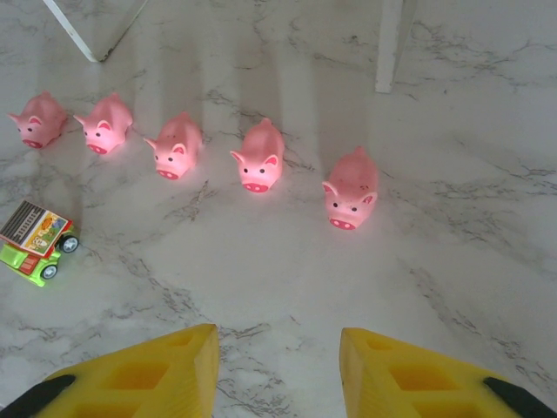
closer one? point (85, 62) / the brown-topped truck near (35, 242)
Measured from the camera, the closer of point (85, 62) and the brown-topped truck near (35, 242) is the brown-topped truck near (35, 242).
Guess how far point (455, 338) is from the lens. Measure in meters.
Point (455, 338) lies at roughly 0.181 m from the camera.
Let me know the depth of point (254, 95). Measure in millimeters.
Point (254, 95) has a depth from the camera of 285 mm.
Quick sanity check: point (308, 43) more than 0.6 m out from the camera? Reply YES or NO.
NO.
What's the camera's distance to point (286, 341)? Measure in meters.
The depth of point (286, 341) is 0.196 m.
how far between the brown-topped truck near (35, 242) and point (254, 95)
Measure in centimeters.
The estimated distance from point (254, 95) to the brown-topped truck near (35, 242) is 19.3 cm.
